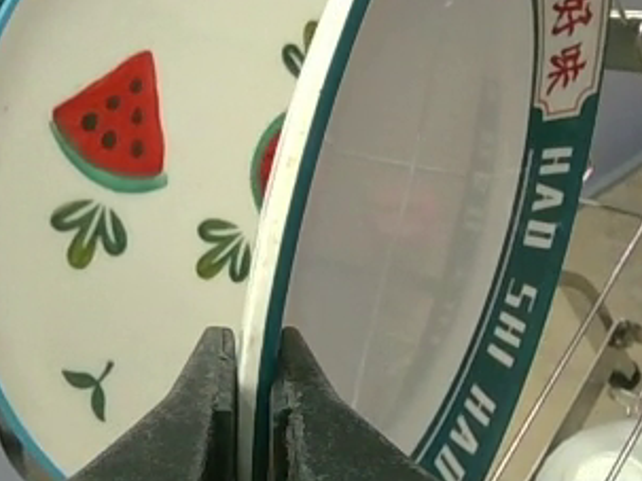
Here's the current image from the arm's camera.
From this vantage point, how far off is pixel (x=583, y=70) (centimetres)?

25.7 centimetres, roughly.

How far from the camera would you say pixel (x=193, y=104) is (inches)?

The camera is 8.7 inches from pixel (x=193, y=104).

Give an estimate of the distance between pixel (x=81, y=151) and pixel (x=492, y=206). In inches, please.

I'd say 4.7 inches.

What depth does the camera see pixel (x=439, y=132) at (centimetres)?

Approximately 22.6 centimetres.

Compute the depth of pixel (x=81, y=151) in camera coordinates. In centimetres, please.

Roughly 20.6 centimetres from the viewpoint.

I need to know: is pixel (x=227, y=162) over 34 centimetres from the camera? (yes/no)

No.

